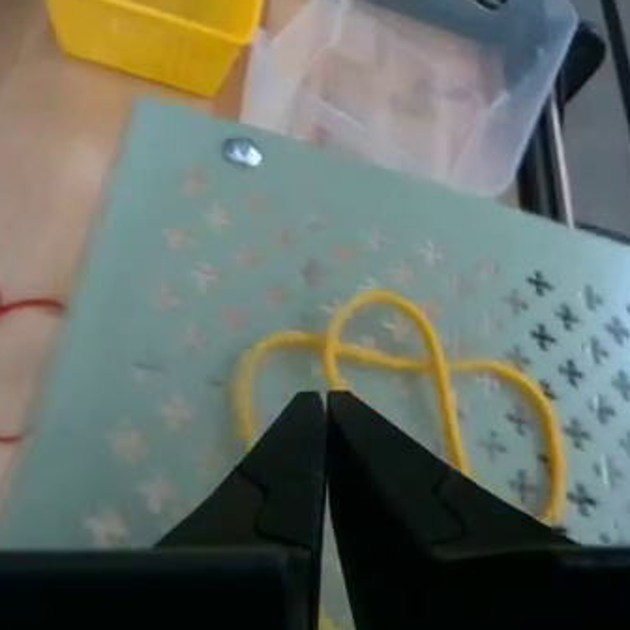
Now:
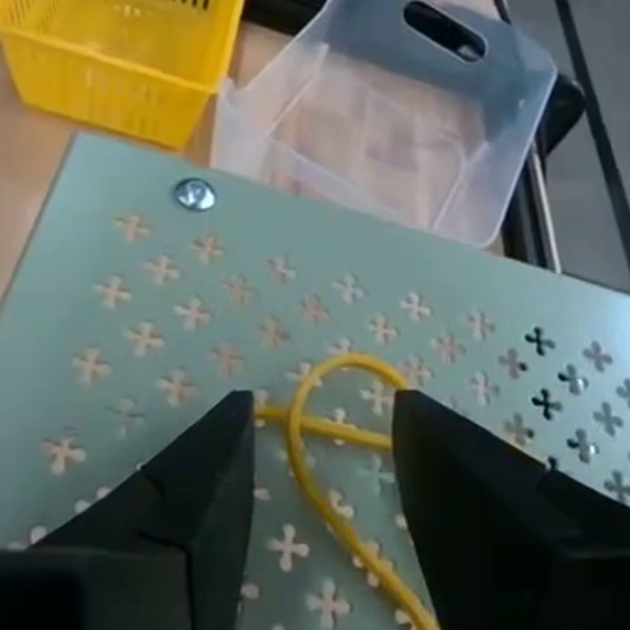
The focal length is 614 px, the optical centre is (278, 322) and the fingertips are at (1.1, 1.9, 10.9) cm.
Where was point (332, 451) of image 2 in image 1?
[361, 370]
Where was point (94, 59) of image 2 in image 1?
[140, 12]
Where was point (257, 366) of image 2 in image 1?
[298, 301]
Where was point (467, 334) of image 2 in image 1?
[476, 276]
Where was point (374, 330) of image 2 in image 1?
[395, 272]
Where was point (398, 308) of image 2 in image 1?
[416, 253]
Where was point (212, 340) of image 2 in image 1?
[261, 279]
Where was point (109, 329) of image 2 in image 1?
[177, 269]
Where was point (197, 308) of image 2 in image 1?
[247, 251]
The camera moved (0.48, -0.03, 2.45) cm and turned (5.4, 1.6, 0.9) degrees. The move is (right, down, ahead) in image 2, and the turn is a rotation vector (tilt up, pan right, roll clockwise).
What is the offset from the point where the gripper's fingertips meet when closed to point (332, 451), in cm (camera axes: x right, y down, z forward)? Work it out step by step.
Same point in image 1: (361, 370)
Lens distortion: small
Corrected for the turn = (361, 370) rotated by (-5.4, -1.6, -0.9) degrees = (346, 427)
Disparity in y = 427 - 451 = -24 px
Pixels from centre = 427 - 322 = 105 px
Depth = (focal length × move down - pixels from centre × move ahead) / disparity = (614 × (-0.03) - 105 × 2.45) / (-24) = (-18.42 - 257.25) / (-24) = -275.67 / (-24) = 11.5 cm
Right of the camera = (x - centre x) × depth / focal length = (332 - 278) × 11.5 / 614 = 1.0 cm
Down from the camera = (y - centre y) × depth / focal length = (451 - 322) × 11.5 / 614 = 2.4 cm
From the fingertips = (right, down, depth) - fingertips = (1.0, 2.4, 11.5) - (1.1, 1.9, 10.9) = (-0.1, 0.5, 0.6) cm
Is that point where the fingertips would close? yes
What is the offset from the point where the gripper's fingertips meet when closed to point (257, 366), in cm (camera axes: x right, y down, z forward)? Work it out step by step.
Same point in image 1: (298, 301)
Lens distortion: small
Corrected for the turn = (298, 301) rotated by (-5.4, -1.6, -0.9) degrees = (281, 359)
Disparity in x = 281 - 257 = 24 px
Pixels from centre = 281 - 278 = 3 px
Depth = (focal length × move right - pixels from centre × move ahead) / disparity = (614 × 0.48 - 3 × 2.45) / 24 = (294.72 - 7.35) / 24 = 287.37 / 24 = 12.0 cm
Right of the camera = (x - centre x) × depth / focal length = (257 - 278) × 12.0 / 614 = -0.4 cm
Down from the camera = (y - centre y) × depth / focal length = (366 - 322) × 12.0 / 614 = 0.9 cm
From the fingertips = (right, down, depth) - fingertips = (-0.4, 0.9, 12.0) - (1.1, 1.9, 10.9) = (-1.5, -1.0, 1.1) cm
Is that point where the fingertips would close? maybe
